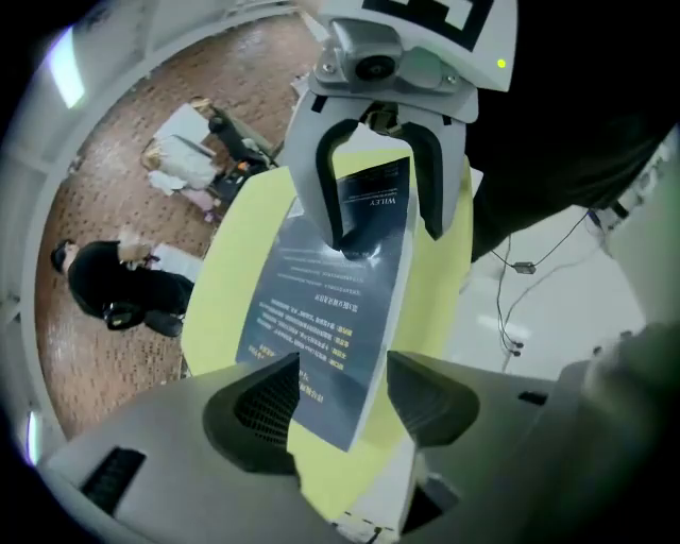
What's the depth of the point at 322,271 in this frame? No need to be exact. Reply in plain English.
The z-distance from the camera to the point at 322,271 is 156 millimeters.
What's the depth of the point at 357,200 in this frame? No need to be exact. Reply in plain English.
The z-distance from the camera to the point at 357,200 is 161 millimeters.
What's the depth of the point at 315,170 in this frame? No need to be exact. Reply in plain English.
The z-distance from the camera to the point at 315,170 is 112 millimeters.
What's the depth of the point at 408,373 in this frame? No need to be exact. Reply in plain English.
The z-distance from the camera to the point at 408,373 is 81 millimeters.
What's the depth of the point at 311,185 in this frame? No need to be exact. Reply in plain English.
The z-distance from the camera to the point at 311,185 is 115 millimeters.
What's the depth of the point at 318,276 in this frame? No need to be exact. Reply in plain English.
The z-distance from the camera to the point at 318,276 is 157 millimeters.
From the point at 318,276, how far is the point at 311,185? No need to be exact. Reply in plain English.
The point at 311,185 lies at a distance from the point at 318,276 of about 83 millimeters.
